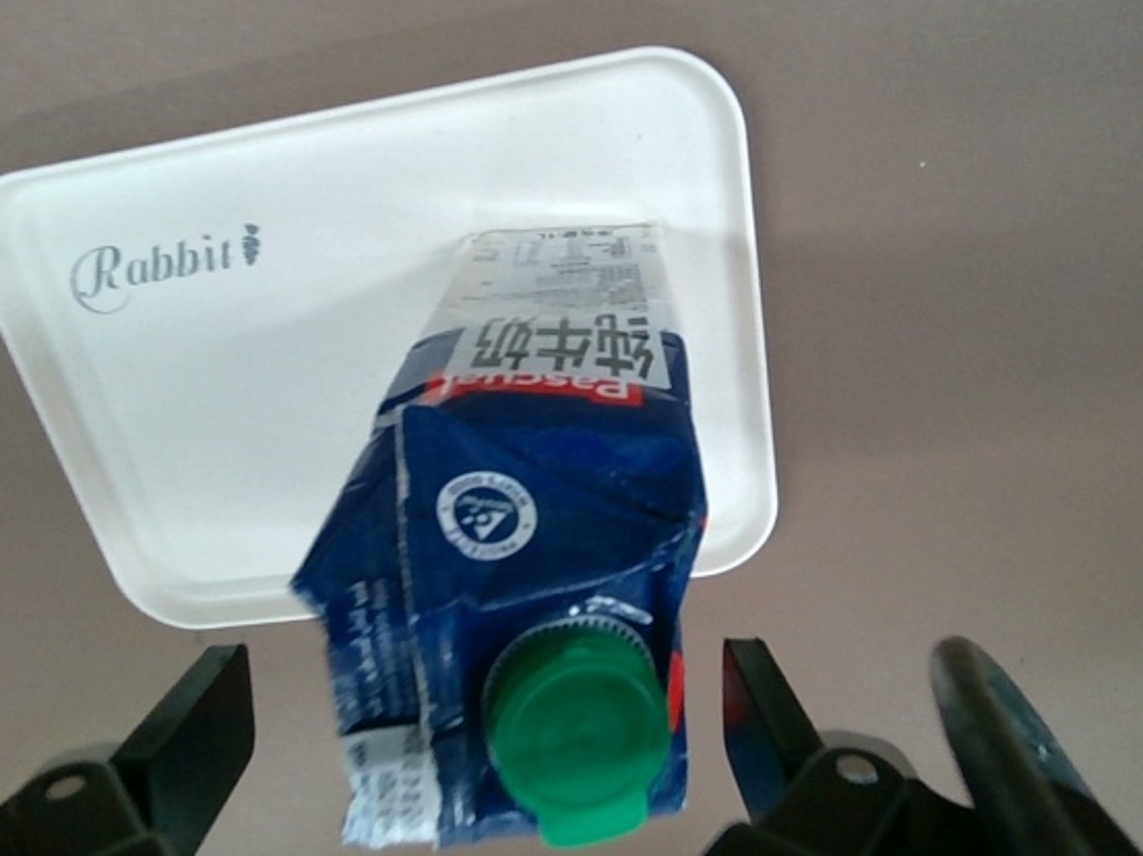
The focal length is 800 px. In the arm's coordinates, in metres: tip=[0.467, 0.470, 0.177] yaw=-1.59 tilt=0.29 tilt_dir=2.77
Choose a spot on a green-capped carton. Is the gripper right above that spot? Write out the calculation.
Green-capped carton: at (538, 565)
Spot straight below the gripper: (487, 654)
Gap right in the image ≈ 0.012 m
Gap up in the image ≈ 0.035 m
Image right, in the arm's axes = (cos(yaw), sin(yaw)) = (cos(-1.59), sin(-1.59)) = (-0.019, -1.000)
Image up, in the arm's axes = (-sin(yaw), cos(yaw)) = (1.000, -0.019)
Move = gap right * image right + gap up * image up = 0.012 * (-0.019, -1.000) + 0.035 * (1.000, -0.019) = (0.035, -0.013) m
New position = tip + move = (0.467, 0.470) + (0.035, -0.013) = (0.502, 0.457) m
Length of the move = sqrt(0.035^2 + (-0.013)^2) = 0.037 m
Lined up (within 0.02 m)? 0.037 >= 0.02, so no
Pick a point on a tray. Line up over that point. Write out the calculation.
Tray: at (290, 402)
Spot straight below the gripper: (487, 654)
Gap right in the image ≈ -0.111 m
Gap up in the image ≈ -0.025 m (as if seen from straight overhead; perspective puts the point's pixel above the landing spot)
Image right, in the arm's axes = (cos(yaw), sin(yaw)) = (cos(-1.59), sin(-1.59)) = (-0.019, -1.000)
Image up, in the arm's axes = (-sin(yaw), cos(yaw)) = (1.000, -0.019)
Move = gap right * image right + gap up * image up = -0.111 * (-0.019, -1.000) + (-0.025) * (1.000, -0.019) = (-0.023, 0.111) m
New position = tip + move = (0.467, 0.470) + (-0.023, 0.111) = (0.444, 0.581) m
Length of the move = sqrt((-0.023)^2 + 0.111^2) = 0.113 m
Lined up to begin with (within 0.02 m)? 0.113 >= 0.02, so no
